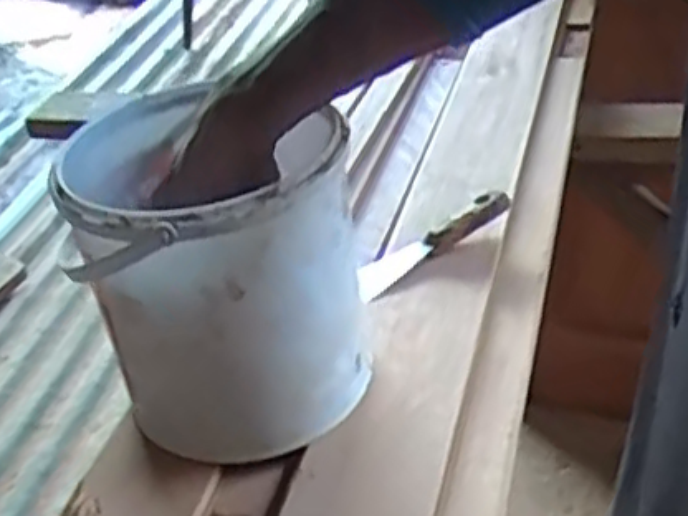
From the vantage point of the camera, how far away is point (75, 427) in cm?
170.5

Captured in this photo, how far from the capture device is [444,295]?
0.736 m

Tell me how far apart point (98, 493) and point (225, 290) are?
162 mm

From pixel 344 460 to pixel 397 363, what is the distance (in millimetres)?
99

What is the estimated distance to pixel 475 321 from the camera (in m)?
0.707

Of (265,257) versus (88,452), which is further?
(88,452)

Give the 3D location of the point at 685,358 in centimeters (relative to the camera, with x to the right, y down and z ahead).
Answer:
(11.1, 3.2, 30.9)

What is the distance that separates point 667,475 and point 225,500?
342mm

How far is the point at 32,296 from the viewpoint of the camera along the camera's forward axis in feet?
6.891

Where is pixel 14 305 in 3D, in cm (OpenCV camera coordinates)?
(-71.9, 10.3, 204.7)

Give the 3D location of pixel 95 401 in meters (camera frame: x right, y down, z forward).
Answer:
(-0.469, 0.269, 1.770)

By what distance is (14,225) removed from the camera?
2.390 meters

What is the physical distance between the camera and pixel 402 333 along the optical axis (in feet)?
2.332

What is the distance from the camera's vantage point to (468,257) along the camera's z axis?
0.765 m

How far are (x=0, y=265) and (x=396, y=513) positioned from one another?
181.6 cm

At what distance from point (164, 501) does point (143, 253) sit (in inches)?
6.97

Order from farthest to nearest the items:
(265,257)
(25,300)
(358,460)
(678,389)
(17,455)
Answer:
(25,300) → (17,455) → (358,460) → (265,257) → (678,389)

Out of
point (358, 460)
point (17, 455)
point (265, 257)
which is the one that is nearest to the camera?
point (265, 257)

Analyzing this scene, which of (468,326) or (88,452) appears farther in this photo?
(88,452)

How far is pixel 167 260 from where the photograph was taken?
51.1 cm

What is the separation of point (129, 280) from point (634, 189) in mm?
770

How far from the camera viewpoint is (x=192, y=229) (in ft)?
1.671

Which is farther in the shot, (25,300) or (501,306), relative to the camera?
(25,300)
